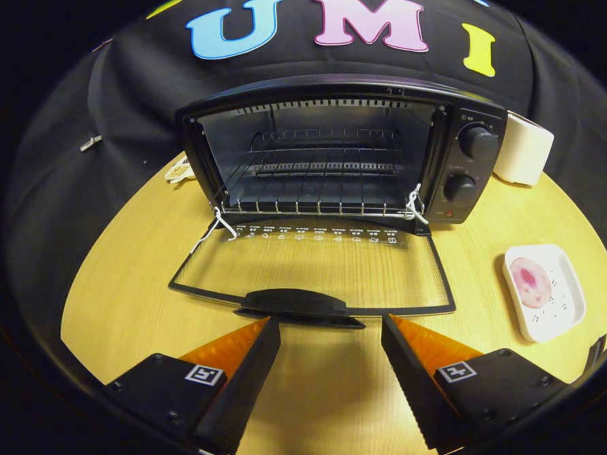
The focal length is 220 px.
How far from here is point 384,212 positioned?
0.229 m

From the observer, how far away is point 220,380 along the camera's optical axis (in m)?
0.066

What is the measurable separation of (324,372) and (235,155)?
0.306 m

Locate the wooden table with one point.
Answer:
(122, 297)

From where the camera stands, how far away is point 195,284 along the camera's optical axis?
243 mm

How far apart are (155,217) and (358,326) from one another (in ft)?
1.326

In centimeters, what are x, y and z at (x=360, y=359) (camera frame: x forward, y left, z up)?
(16.0, -4.6, -13.4)

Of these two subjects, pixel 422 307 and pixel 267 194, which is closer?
pixel 422 307

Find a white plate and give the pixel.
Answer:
(562, 317)

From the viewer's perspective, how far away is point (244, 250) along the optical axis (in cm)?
27.4

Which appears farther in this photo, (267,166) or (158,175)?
(158,175)

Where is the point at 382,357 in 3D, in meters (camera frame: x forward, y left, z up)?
(0.158, -0.066, -0.133)

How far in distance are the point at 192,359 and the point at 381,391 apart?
0.155 meters

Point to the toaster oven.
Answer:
(340, 154)

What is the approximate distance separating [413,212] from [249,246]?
19.9cm

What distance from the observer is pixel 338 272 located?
234 mm

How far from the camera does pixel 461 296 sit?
0.184 meters

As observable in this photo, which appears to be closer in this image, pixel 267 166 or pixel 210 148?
pixel 210 148

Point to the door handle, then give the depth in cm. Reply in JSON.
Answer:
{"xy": [298, 303], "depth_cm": 17.4}

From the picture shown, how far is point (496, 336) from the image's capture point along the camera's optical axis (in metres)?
0.136

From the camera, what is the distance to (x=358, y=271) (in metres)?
0.232
